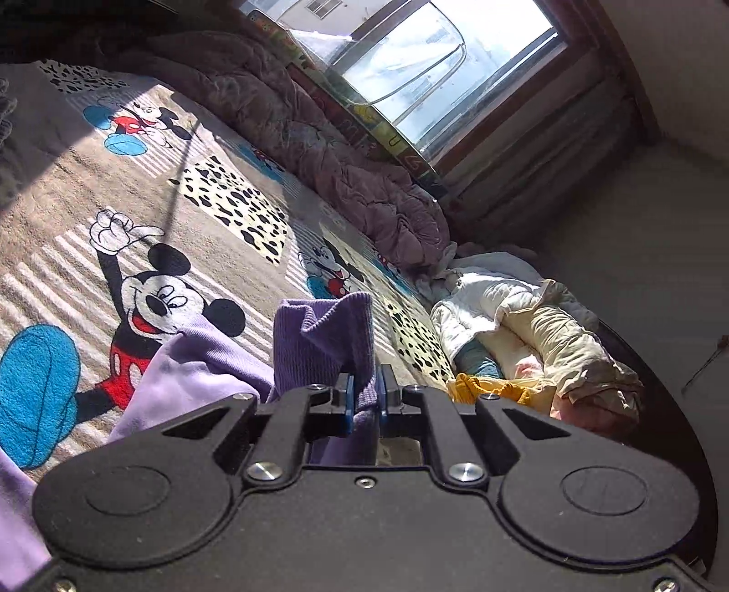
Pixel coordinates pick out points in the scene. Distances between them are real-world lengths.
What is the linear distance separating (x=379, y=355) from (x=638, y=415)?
2.815ft

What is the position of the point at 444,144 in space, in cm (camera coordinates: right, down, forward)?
(40.1, -77.2, 161.1)

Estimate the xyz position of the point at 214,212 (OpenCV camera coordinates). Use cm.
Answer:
(-27.6, -14.7, 56.5)

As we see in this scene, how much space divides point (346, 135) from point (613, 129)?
1.591m

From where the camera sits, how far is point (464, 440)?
0.233 ft

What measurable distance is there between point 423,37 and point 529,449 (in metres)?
1.797

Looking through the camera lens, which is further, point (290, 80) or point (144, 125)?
point (290, 80)

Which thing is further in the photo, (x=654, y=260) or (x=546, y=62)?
(x=546, y=62)

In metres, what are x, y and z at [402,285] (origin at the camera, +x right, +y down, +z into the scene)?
(0.125, -0.030, 1.207)

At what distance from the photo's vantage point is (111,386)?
21.6 cm

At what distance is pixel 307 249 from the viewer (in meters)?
0.779

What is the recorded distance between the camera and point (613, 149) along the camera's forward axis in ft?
4.995

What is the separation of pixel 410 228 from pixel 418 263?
15.6 centimetres

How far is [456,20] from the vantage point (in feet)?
4.183

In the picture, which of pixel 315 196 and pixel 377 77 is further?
pixel 377 77

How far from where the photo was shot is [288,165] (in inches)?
45.51

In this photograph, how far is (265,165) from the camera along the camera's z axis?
98.4 centimetres

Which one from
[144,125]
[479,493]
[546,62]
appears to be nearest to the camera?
[479,493]

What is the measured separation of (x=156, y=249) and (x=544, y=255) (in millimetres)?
1910

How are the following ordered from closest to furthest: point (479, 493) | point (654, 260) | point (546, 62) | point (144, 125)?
1. point (479, 493)
2. point (144, 125)
3. point (654, 260)
4. point (546, 62)

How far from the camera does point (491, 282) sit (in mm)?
1128

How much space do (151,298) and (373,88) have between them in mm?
1425

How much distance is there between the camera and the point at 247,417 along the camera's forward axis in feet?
0.270
